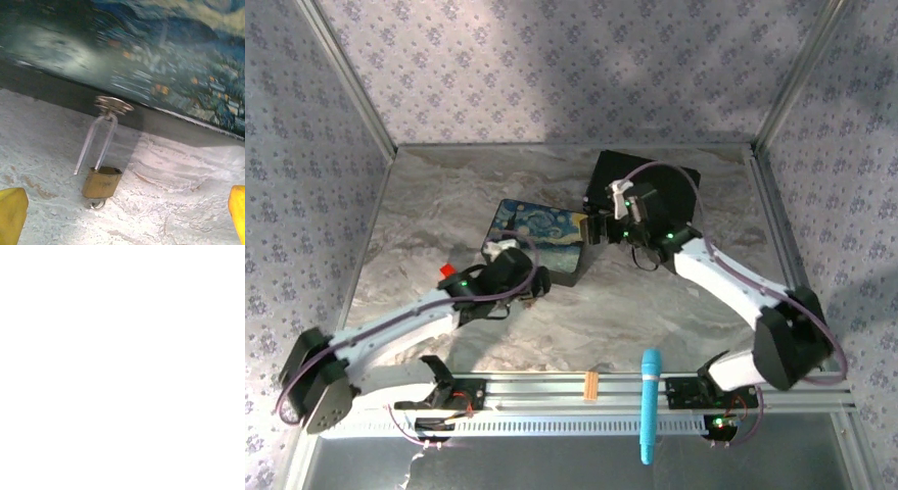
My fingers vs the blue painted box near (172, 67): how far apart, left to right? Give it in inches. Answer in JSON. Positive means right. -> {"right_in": 1.1}
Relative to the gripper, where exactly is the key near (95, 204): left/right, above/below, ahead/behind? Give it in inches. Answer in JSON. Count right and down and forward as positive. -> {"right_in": -1.1, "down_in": 3.0, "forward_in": 2.6}
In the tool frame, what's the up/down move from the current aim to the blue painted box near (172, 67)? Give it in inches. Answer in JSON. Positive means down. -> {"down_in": -1.9}
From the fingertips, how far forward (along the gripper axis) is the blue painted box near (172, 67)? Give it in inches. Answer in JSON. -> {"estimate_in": 2.5}
